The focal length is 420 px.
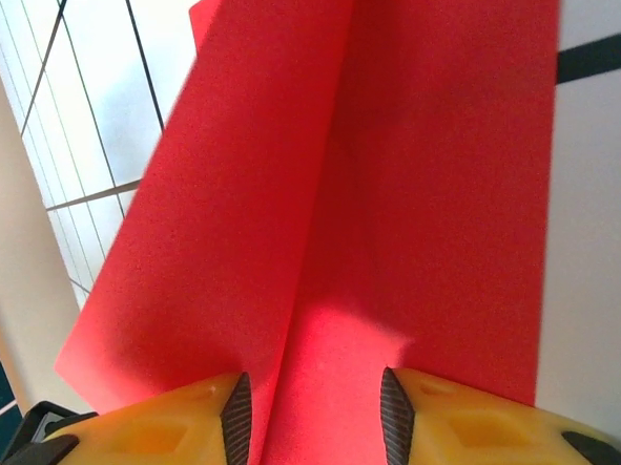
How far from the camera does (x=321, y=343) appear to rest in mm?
111

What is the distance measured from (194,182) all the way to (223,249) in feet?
0.05

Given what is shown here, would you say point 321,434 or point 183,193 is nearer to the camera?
point 183,193

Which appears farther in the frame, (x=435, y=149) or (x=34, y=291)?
(x=34, y=291)

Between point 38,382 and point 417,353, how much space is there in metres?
0.69

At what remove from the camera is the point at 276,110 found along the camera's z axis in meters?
0.08

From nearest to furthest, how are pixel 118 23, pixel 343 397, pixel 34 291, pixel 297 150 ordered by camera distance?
pixel 297 150 → pixel 343 397 → pixel 118 23 → pixel 34 291

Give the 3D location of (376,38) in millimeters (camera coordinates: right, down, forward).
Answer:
(11, -33, 72)

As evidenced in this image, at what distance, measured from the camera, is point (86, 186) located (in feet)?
1.01

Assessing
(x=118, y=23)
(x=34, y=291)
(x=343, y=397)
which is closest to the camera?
(x=343, y=397)

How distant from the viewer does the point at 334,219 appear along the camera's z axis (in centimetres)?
9.4

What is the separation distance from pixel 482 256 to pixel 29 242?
0.67m

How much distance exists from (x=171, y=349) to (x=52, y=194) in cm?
47.9

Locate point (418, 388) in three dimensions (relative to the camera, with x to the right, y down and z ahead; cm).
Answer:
(2.0, 3.0, 7.8)

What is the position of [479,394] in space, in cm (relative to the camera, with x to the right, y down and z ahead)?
(3.1, 2.9, 7.5)

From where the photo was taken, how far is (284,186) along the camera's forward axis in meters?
0.09

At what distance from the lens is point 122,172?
0.729 feet

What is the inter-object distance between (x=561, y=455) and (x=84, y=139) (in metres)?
0.29

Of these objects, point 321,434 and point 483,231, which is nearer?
point 483,231

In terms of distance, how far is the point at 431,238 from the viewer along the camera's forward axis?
7.6 cm

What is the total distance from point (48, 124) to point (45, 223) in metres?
0.29

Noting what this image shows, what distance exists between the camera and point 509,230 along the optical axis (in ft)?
0.21

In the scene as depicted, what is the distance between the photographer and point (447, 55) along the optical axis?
0.06 m
